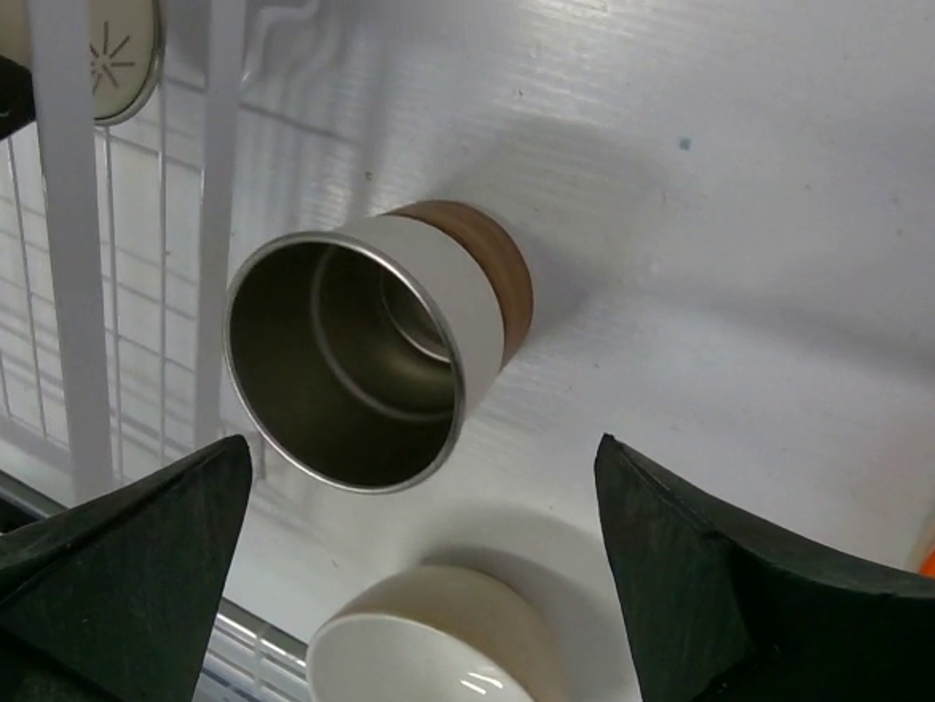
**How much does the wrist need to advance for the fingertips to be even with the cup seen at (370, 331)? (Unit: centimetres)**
About 8.7 centimetres.

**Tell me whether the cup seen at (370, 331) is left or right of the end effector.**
Left.

